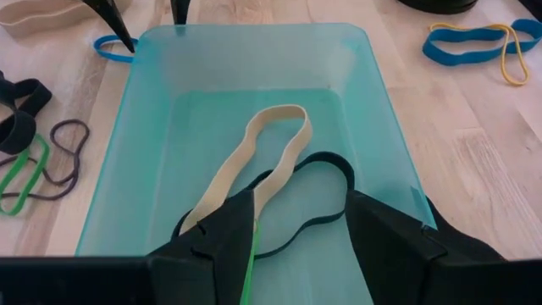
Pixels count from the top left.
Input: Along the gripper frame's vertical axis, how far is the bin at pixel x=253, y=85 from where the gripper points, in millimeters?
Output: The up/down offset of the bin at pixel x=253, y=85 from the tool axis, in gripper coordinates, is 24 mm up.
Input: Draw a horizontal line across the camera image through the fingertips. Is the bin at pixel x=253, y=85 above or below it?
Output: In the camera image, the bin at pixel x=253, y=85 is above the fingertips.
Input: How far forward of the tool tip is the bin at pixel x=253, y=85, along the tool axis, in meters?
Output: That'd be 0.19 m.
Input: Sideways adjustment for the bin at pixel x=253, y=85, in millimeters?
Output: Roughly 30 mm left for the bin at pixel x=253, y=85.
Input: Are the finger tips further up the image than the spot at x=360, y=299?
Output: Yes.
